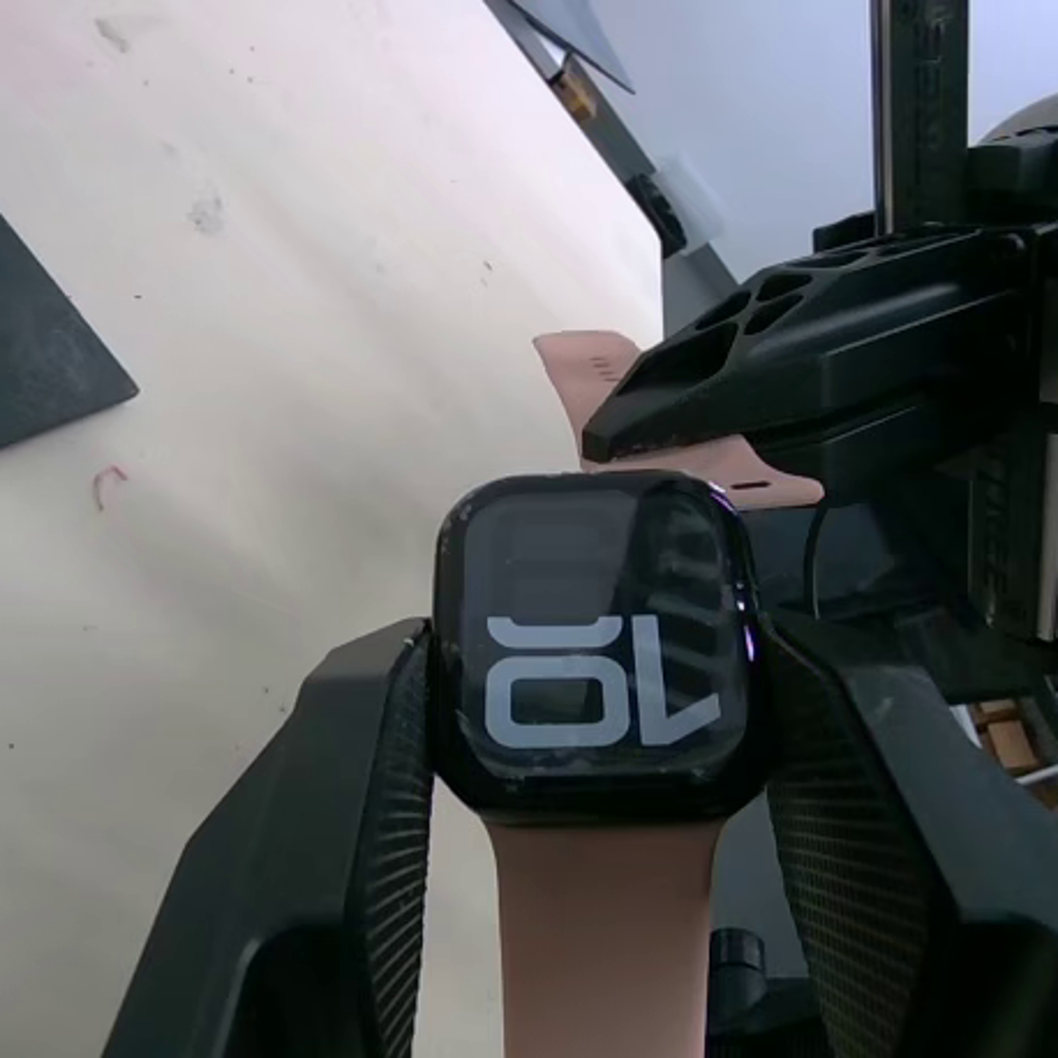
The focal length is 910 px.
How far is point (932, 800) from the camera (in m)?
0.06
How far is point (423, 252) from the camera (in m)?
0.34
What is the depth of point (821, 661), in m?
0.08
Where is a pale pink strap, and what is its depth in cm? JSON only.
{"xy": [604, 906], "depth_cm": 9.1}
